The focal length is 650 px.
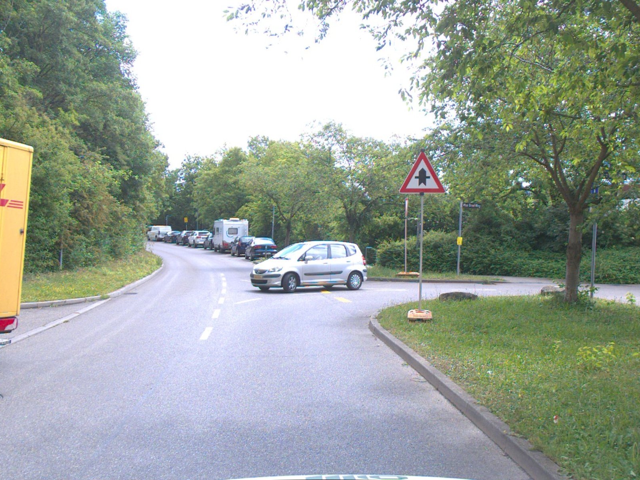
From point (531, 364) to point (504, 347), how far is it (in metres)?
1.47

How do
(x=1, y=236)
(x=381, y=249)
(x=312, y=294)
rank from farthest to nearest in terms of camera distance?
(x=381, y=249) > (x=312, y=294) > (x=1, y=236)

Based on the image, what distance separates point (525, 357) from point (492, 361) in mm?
392

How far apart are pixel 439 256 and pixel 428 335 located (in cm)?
2004

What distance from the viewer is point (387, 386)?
276 inches

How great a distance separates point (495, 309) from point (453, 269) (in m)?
16.3

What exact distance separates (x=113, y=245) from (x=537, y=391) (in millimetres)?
23891

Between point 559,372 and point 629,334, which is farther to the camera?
point 629,334

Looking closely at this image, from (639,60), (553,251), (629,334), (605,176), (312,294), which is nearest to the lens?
(639,60)

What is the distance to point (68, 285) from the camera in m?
17.1

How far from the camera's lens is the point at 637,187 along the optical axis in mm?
11513

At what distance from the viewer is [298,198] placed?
2783 centimetres

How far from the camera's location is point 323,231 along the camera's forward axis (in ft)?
145

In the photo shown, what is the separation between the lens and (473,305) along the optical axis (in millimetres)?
12832

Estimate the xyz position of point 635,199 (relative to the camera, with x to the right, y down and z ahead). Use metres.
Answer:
(5.44, -0.66, 11.12)

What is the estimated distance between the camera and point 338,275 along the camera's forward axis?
796 inches

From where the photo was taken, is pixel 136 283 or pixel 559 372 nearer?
pixel 559 372

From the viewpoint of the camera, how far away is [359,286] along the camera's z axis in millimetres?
20758

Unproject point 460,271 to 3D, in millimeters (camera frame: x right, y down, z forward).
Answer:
(5466, 1168, 25140)

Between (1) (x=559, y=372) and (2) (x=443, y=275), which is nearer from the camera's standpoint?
(1) (x=559, y=372)

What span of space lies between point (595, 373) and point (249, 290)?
15.1 meters

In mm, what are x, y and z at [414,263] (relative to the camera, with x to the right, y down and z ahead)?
(4398, 1040, 30064)

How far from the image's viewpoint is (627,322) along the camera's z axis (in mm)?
11688
